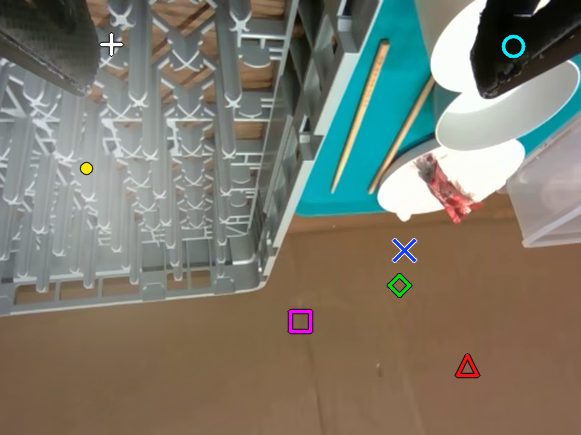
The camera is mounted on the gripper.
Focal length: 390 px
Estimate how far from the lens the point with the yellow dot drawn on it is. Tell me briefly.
Roughly 302 mm.
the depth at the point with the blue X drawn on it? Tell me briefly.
About 685 mm from the camera.
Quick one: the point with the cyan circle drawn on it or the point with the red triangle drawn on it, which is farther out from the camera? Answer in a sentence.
It would be the point with the red triangle drawn on it.
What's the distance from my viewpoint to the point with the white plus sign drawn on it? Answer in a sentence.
The point with the white plus sign drawn on it sits about 258 mm away.
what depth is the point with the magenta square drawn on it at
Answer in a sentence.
It's about 595 mm away.
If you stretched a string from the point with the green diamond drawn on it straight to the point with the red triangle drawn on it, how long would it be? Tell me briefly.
About 159 mm, straight-line.
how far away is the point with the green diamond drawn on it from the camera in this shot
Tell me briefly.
Looks like 651 mm.
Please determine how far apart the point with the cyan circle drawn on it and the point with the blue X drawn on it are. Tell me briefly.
Estimated: 632 mm.
